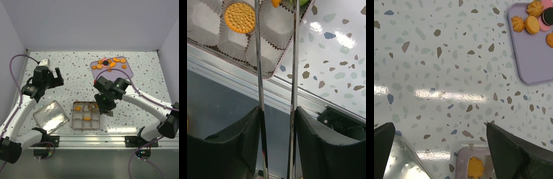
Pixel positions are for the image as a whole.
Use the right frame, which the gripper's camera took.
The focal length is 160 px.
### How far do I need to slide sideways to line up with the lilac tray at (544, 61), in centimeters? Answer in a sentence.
To be in line with the lilac tray at (544, 61), the fingertips should slide 27.6 centimeters right.

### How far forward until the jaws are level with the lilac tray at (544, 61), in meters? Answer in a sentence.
In the pointing direction, the distance still to close between the jaws and the lilac tray at (544, 61) is 0.288 meters.

